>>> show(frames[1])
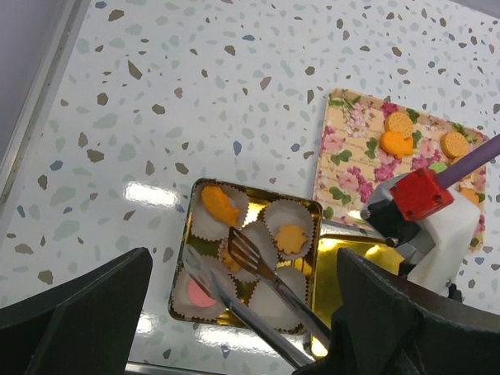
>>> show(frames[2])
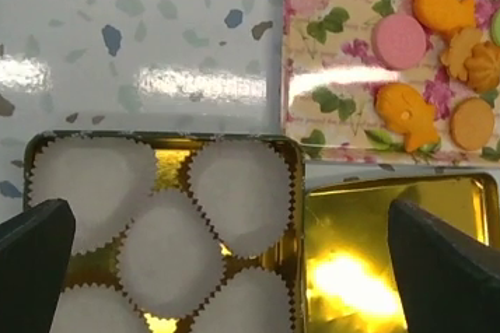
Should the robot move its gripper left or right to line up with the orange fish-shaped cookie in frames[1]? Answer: Right
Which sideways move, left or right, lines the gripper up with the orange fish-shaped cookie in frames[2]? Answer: Right
